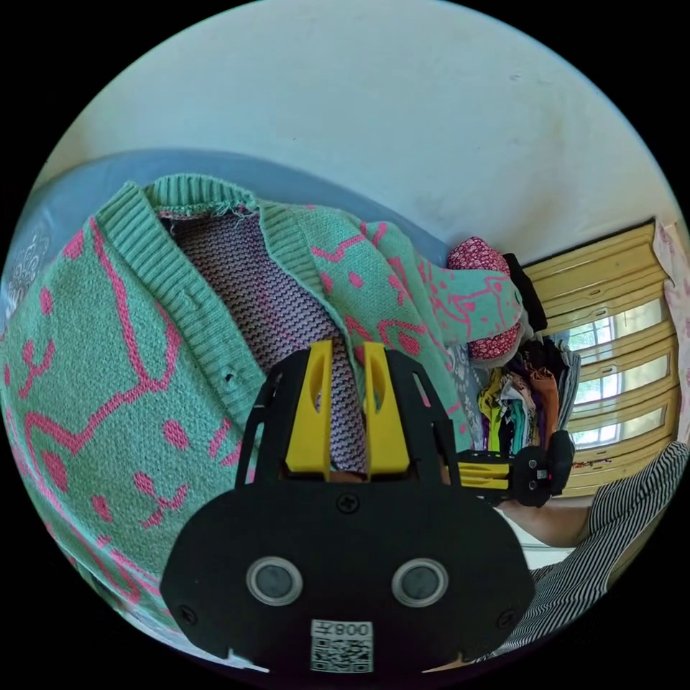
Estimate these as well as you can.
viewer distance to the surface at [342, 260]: 10.5in
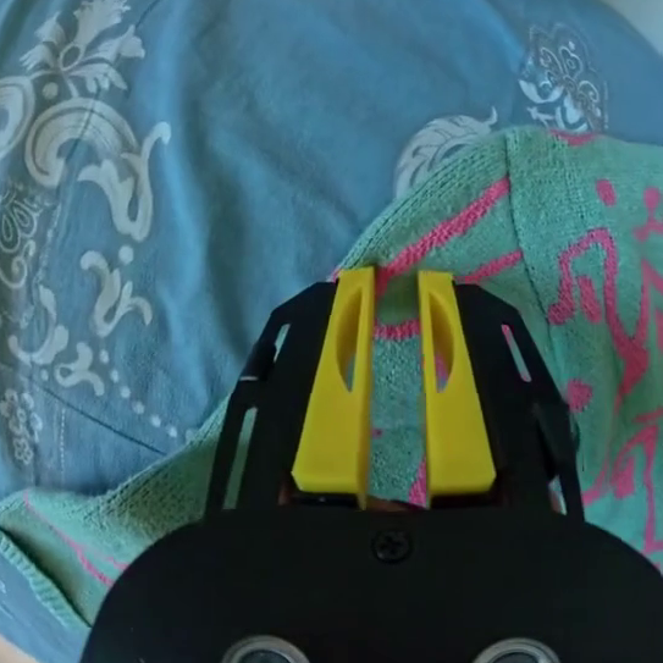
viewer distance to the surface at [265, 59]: 8.3in
